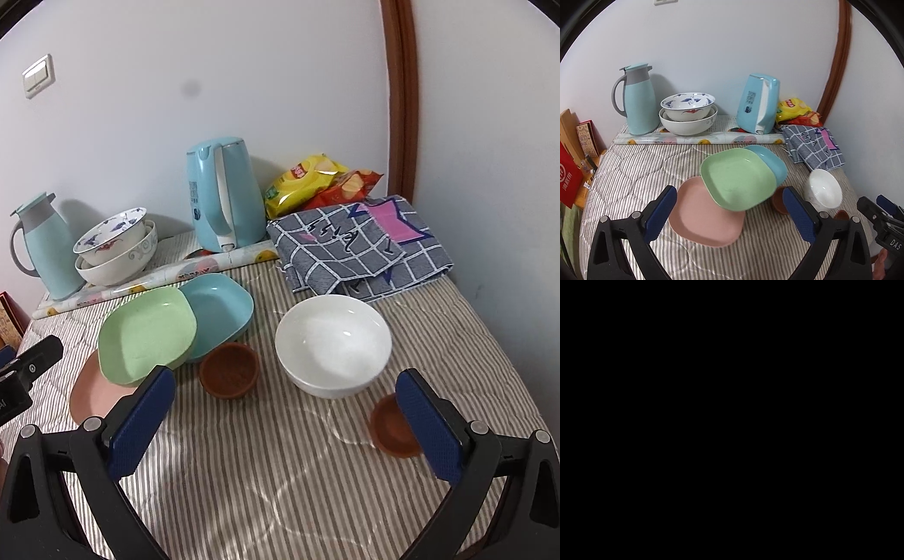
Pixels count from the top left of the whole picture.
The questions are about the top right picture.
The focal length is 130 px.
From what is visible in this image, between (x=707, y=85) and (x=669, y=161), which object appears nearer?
(x=669, y=161)

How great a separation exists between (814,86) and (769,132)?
386mm

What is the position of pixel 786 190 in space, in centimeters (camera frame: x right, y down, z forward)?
(4.9, 3.5, 10.1)

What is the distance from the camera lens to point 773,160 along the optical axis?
362 millimetres

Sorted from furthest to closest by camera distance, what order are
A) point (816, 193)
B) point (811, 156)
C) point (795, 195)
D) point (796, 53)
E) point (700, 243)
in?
point (796, 53) → point (811, 156) → point (816, 193) → point (700, 243) → point (795, 195)

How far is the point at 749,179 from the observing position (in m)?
0.285

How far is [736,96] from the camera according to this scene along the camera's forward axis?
51.6cm

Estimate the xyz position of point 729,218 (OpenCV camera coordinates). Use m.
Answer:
(-0.001, 0.138, 0.240)

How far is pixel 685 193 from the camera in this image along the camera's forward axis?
0.261 meters

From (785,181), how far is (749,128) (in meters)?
0.214

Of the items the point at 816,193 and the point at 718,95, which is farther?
the point at 718,95

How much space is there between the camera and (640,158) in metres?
0.322

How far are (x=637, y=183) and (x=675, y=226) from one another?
15.9 cm

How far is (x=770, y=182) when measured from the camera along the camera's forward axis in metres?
0.263

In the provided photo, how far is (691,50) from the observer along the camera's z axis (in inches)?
14.24

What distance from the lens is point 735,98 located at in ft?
1.718

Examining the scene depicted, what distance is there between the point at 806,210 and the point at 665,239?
0.252 meters
